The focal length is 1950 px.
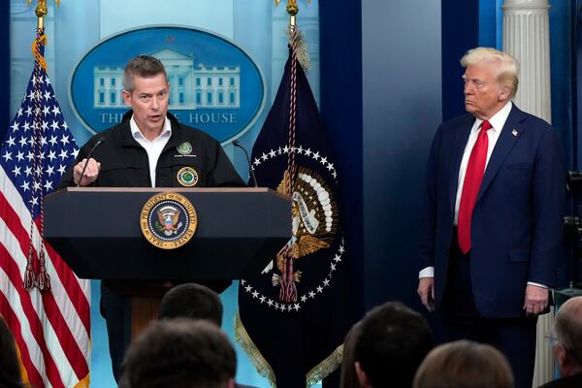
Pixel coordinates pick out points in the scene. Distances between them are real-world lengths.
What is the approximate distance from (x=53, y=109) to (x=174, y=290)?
4.28m

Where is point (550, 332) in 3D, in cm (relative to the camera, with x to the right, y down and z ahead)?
(127, 68, 953)

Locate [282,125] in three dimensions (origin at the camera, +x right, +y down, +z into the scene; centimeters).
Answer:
(-4, -34, 964)

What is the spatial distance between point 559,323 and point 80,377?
4602 millimetres

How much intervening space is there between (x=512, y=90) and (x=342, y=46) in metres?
1.99

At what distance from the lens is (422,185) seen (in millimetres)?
9383

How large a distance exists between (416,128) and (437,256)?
163 cm

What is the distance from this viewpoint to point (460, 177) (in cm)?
772

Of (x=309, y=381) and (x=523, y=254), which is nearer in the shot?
(x=523, y=254)

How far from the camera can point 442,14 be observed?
9721 millimetres

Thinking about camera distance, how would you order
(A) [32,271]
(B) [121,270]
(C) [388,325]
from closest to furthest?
(C) [388,325] < (B) [121,270] < (A) [32,271]

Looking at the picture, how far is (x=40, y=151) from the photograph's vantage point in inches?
369

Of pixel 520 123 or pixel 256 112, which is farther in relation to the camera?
pixel 256 112

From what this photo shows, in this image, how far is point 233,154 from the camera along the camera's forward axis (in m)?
10.0

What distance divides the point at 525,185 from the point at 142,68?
1.56 metres

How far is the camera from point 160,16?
9.97 m

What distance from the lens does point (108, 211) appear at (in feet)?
19.6

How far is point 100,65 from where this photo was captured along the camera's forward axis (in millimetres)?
9825

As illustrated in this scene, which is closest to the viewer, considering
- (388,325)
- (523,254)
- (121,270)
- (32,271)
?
(388,325)

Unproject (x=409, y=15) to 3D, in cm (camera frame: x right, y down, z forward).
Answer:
(56, -85, 925)

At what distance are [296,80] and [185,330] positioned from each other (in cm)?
629

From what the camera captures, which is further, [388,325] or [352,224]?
[352,224]

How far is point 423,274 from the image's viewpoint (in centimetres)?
795
